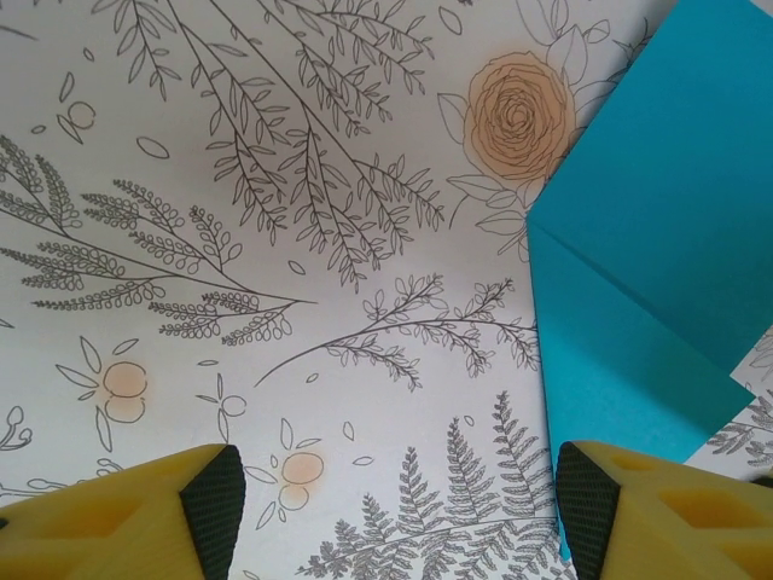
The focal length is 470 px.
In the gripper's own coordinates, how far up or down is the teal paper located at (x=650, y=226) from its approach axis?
up 2.2 centimetres

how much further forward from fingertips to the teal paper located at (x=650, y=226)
around 8.5 centimetres

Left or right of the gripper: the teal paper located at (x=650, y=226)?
right

